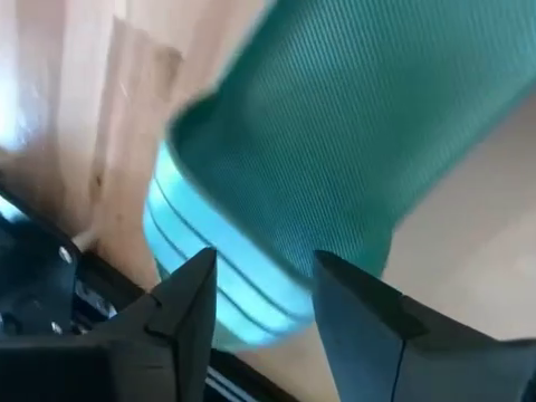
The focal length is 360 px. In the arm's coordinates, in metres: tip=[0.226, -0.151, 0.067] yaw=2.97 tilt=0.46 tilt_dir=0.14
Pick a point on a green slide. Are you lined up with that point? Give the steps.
Green slide: at (346, 158)
Going straight down, the gripper lands at: (306, 210)
Error right in the image ≈ 0.011 m
Error up in the image ≈ 0.019 m
Image right, in the arm's axes = (cos(yaw), sin(yaw)) = (cos(2.97), sin(2.97)) = (-0.985, 0.171)
Image up, in the arm's axes = (-sin(yaw), cos(yaw)) = (-0.171, -0.985)
Move = error right × image right + error up × image up = 0.011 × (-0.985, 0.171) + 0.019 × (-0.171, -0.985) = (-0.014, -0.017) m
New position = tip + move = (0.226, -0.151) + (-0.014, -0.017) = (0.212, -0.168) m
Distance to move = √((-0.014)² + (-0.017)²) = 0.022 m
Lined up (within 0.02 m)? 0.022 ≥ 0.02, so no
